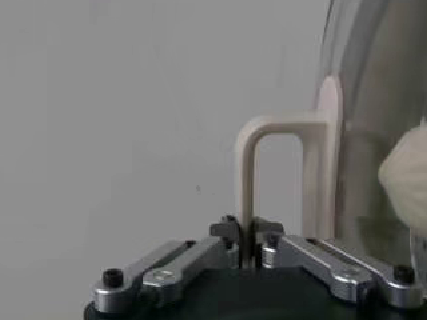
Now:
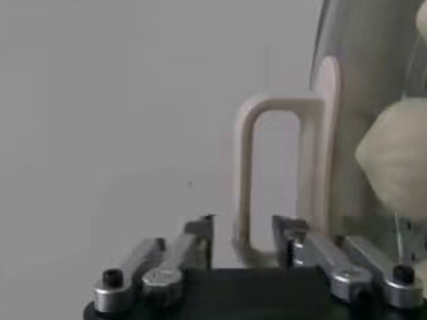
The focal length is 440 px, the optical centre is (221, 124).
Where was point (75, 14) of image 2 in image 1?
[89, 10]
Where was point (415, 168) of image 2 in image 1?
out of view
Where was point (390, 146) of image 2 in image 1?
[416, 168]
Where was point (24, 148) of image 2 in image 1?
[30, 144]
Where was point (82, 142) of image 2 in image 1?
[89, 140]
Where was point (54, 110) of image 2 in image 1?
[62, 106]
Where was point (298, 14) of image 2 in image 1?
[314, 23]
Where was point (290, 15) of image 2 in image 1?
[306, 24]
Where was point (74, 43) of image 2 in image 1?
[86, 40]
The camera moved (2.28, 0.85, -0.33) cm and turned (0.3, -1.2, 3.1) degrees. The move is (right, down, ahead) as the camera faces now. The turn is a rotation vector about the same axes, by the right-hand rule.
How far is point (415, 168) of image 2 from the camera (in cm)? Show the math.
In image 1: out of view, so can't triangulate
Estimated depth ≈ 25.3 cm
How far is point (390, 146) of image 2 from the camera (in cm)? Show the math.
In image 1: (416, 168)
Lens distortion: small
Corrected for the turn = (416, 168) rotated by (-0.3, 1.2, -3.1) degrees = (429, 160)
Shift in x = 429 - 390 = 39 px
Pixels from centre = 429 - 221 = 208 px
Depth = (focal length * move right - pixels from centre * move ahead) / shift = (440 * 2.28 - 208 * (-0.33)) / 39 = (1003.2 - (-68.64)) / 39 = 1071.84 / 39 = 27.5 cm
